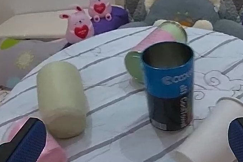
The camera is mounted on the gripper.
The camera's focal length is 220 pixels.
In the real world, how wide is the blue metal cup at (169, 87)? Roughly is fine. Don't use digits.
Answer: Six centimetres.
What length does the blue metal cup at (169, 87) have? Roughly is fine. Don't use digits.
Answer: Twelve centimetres.
Which has more distance from the camera: the small pink cup at (49, 157) or the pink-and-green cup at (174, 31)?
Answer: The pink-and-green cup.
ok so the pale green cup at (62, 99) and the white paper cup at (215, 141), which one is further away from the camera in this shot
Answer: The pale green cup.
